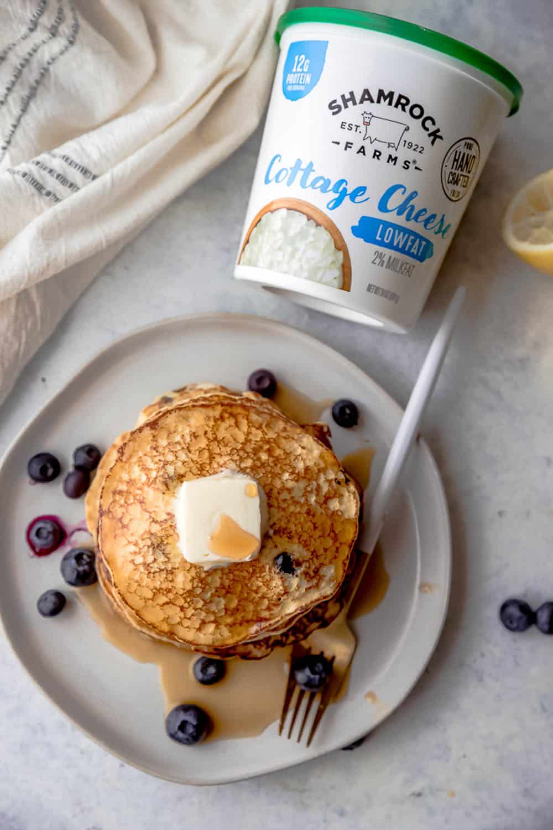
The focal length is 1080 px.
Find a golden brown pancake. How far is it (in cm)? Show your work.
Pixel: (236, 587)
Endpoints: (99, 572), (343, 472)
Apparent size = sqrt((343 - 99)**2 + (572 - 472)**2) = 264 px
Real size ~ 12.5 cm
Depth = focal length * real size / apparent size = 1080 * 12.5 / 264 = 51.1 cm
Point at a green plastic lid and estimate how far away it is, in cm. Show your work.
Pixel: (407, 36)
Endpoints: (282, 14), (520, 84)
Apparent size = sqrt((520 - 282)**2 + (84 - 14)**2) = 248 px
Real size ~ 10.6 cm
Depth = focal length * real size / apparent size = 1080 * 10.6 / 248 = 46.2 cm
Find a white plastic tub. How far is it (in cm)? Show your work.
Pixel: (366, 162)
Endpoints: (322, 310), (411, 23)
Apparent size = sqrt((411 - 322)**2 + (310 - 23)**2) = 300 px
Real size ~ 13.4 cm
Depth = focal length * real size / apparent size = 1080 * 13.4 / 300 = 48.2 cm
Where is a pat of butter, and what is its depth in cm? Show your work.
Pixel: (220, 519)
Endpoints: (196, 564), (244, 475)
Apparent size = sqrt((244 - 196)**2 + (564 - 475)**2) = 101 px
Real size ~ 4.6 cm
Depth = focal length * real size / apparent size = 1080 * 4.6 / 101 = 49.2 cm
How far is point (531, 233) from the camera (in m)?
0.546
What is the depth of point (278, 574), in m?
0.505
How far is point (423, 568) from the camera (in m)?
0.562
